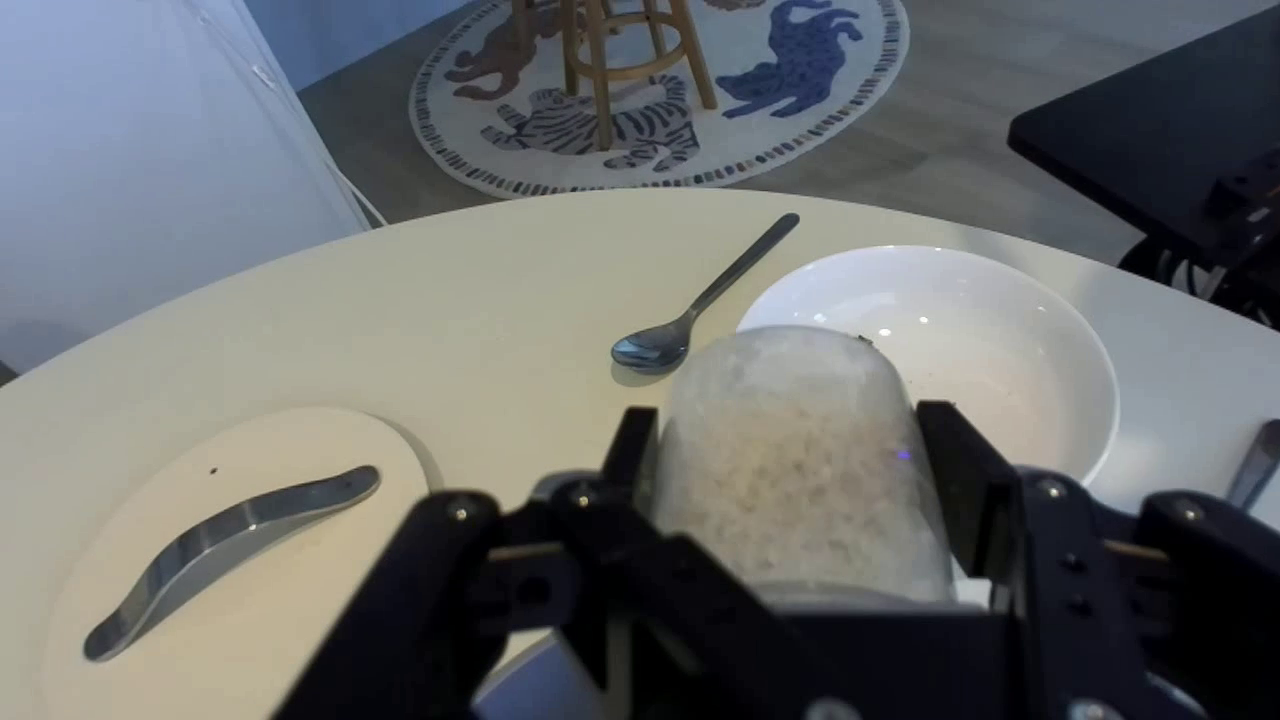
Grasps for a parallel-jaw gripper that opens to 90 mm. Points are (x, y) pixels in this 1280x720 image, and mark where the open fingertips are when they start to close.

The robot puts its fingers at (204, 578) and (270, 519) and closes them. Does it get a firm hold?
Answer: No

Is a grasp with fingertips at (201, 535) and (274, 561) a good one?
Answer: Yes

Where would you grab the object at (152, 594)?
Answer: [[201, 516], [245, 603]]

